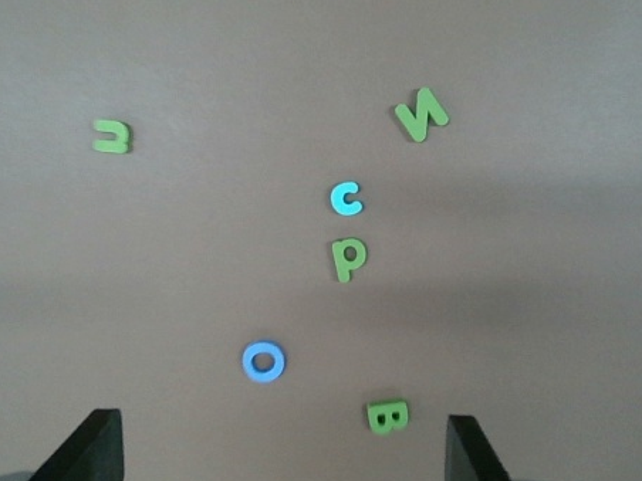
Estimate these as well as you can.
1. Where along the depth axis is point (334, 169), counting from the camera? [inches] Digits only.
16.6
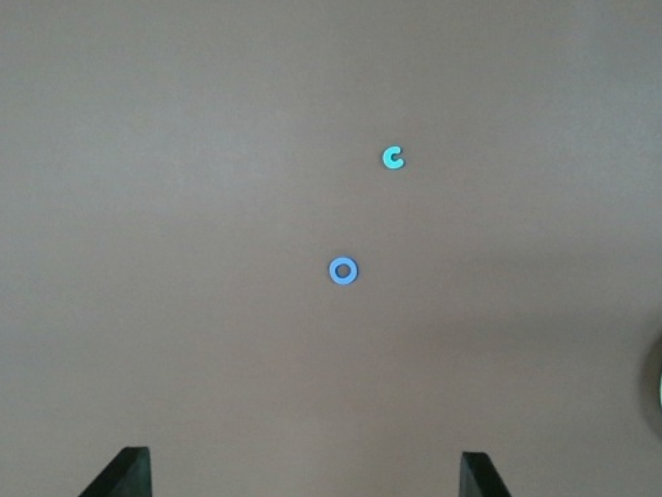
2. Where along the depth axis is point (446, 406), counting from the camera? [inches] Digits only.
25.3
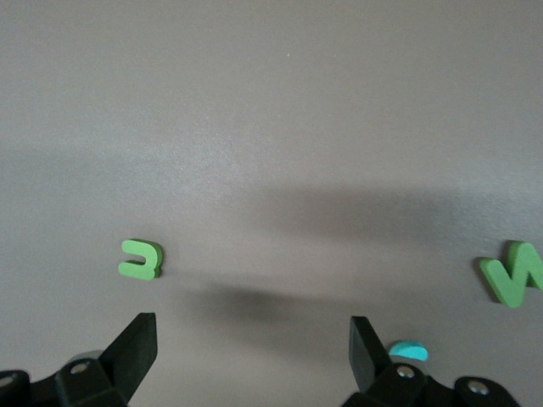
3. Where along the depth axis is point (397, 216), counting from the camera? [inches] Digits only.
8.1
